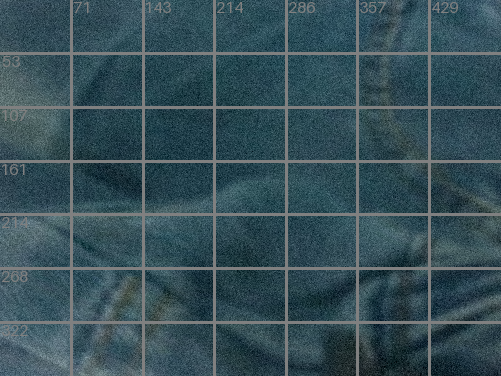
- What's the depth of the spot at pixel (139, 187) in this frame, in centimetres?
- 30.3 cm or so.
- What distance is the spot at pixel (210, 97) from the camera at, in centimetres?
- Around 30.6 cm.
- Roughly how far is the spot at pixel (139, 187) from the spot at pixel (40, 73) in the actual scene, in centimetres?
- ~9.0 cm
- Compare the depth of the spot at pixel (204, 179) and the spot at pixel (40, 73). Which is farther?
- The spot at pixel (40, 73), I'd say.
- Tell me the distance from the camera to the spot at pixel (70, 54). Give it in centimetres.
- Somewhere near 34.6 cm.
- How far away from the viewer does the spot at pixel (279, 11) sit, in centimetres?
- The spot at pixel (279, 11) sits about 31.0 cm away.
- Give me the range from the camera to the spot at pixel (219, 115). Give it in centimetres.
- It's roughly 30.1 cm from the lens.
